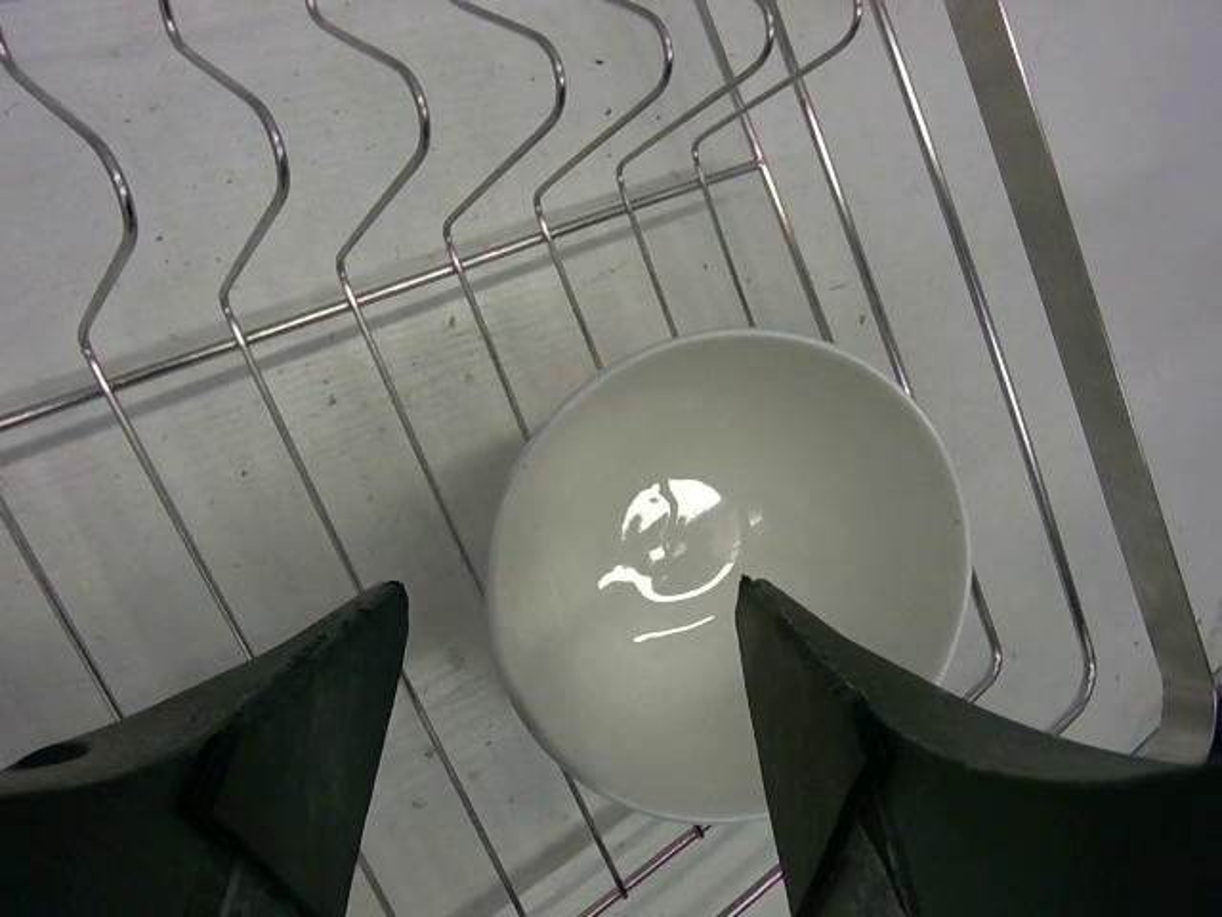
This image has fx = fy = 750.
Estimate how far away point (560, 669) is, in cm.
17.4
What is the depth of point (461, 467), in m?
0.237
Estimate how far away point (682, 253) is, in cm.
27.3
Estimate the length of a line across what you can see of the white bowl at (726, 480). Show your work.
Actual span ≈ 11.4 cm
Edges: (523, 721), (917, 409)
Apparent span = √((917 - 523)² + (721 - 409)²) = 503 px
